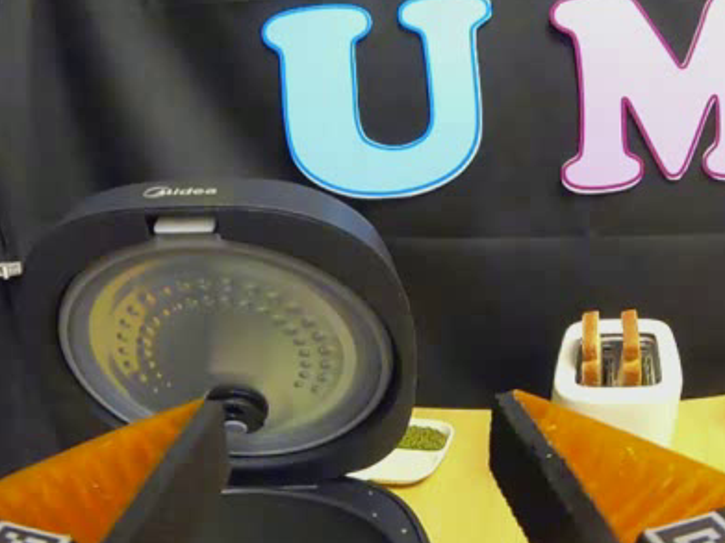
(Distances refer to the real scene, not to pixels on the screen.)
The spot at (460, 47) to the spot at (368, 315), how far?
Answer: About 57.1 cm.
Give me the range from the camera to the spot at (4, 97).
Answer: About 84.2 cm.
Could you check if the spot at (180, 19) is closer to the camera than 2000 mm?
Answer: Yes.
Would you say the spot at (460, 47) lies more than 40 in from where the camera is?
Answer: No.
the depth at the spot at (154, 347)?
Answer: About 36.5 cm.
